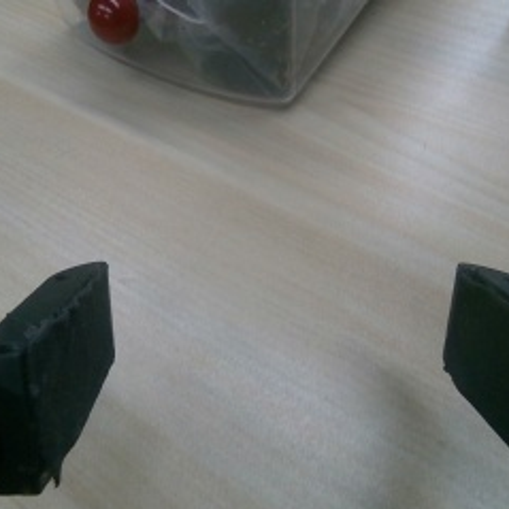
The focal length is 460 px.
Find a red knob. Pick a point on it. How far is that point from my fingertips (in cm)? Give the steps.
Where the fingertips would meet: pixel (272, 282), depth ~ 11.2 cm
Red knob: pixel (109, 26), depth ~ 15.6 cm
Ahead = object depth - fingertip depth = 15.6 - 11.2 = 4.4 cm
Right of the fingertips ~ -5.1 cm
Down from the fingertips ~ -8.4 cm
Straight-line distance = sqrt(ahead**2 + right**2 + down**2) = sqrt(4.4**2 + (-5.1)**2 + (-8.4)**2) = 10.8 cm
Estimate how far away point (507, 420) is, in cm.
7.7
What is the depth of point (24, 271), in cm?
13.8
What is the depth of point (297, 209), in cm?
15.0
